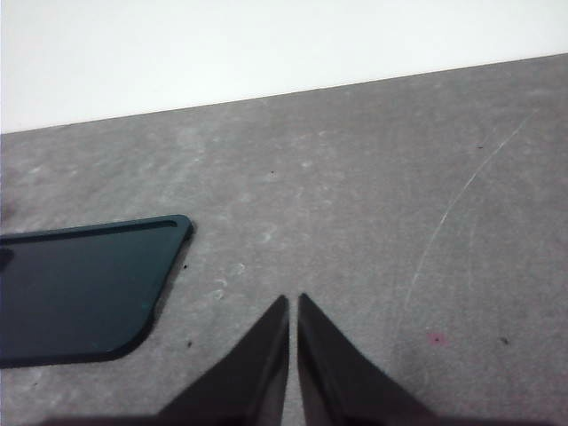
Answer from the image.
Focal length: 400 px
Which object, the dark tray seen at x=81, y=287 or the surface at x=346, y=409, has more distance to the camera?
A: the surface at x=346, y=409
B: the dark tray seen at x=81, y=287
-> B
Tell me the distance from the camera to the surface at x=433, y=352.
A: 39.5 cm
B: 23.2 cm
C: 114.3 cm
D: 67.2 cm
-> B
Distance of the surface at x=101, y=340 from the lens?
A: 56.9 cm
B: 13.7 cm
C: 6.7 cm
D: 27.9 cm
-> D
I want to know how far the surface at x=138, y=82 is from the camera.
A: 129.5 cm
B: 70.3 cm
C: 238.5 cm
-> B
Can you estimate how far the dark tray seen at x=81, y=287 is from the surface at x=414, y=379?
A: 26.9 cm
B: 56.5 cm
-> A
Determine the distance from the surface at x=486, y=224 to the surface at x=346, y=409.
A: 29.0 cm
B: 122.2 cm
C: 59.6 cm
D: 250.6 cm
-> A
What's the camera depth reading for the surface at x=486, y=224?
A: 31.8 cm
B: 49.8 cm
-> A
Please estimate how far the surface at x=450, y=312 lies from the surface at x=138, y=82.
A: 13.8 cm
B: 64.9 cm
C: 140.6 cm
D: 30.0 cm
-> B
